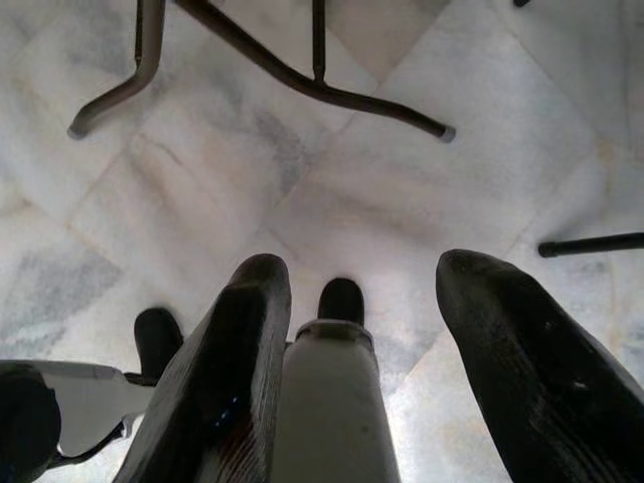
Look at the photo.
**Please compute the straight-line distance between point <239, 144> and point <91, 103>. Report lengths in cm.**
Somewhere around 21.6 cm.

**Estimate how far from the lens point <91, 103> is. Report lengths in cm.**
That's 57.4 cm.

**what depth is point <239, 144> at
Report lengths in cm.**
Depth: 65.3 cm.

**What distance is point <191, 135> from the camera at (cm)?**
Looks like 65.9 cm.

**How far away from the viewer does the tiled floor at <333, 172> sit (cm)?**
It's about 63.9 cm away.

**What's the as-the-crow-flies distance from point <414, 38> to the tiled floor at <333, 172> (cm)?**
That's roughly 25.3 cm.

